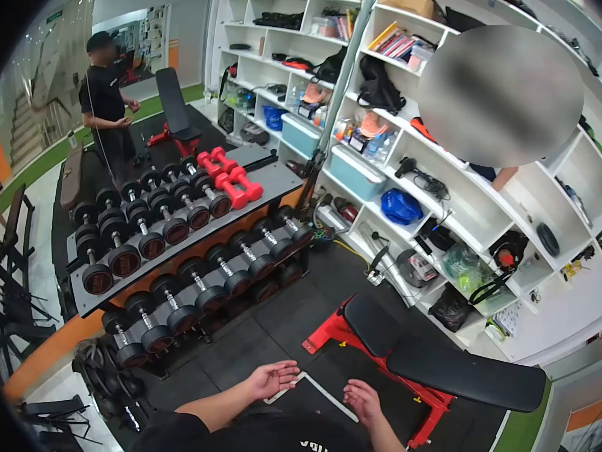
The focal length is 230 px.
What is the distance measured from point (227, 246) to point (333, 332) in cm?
81.9

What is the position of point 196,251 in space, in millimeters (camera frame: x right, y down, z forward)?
(-565, 132, 1150)

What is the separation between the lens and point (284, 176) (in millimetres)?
1318

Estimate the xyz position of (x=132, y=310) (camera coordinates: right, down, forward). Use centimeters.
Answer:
(-86.0, 41.9, 88.1)

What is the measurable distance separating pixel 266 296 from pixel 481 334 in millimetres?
1887

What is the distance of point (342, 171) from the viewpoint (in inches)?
64.90

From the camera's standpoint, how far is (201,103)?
10.985 ft

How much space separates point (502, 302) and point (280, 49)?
269.1cm

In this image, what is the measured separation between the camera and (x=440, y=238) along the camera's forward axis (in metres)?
1.450

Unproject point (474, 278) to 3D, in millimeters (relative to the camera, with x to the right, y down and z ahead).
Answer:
(1140, 345, 1180)

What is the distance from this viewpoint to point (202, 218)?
95.3cm

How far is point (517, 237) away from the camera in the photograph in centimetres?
90.8

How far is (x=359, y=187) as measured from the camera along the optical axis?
1.603 m

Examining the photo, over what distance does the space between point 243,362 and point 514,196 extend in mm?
2029

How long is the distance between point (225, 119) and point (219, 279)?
224.2cm

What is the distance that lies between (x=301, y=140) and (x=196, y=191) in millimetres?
994

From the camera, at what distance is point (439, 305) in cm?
150.9

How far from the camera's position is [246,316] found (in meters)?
1.411
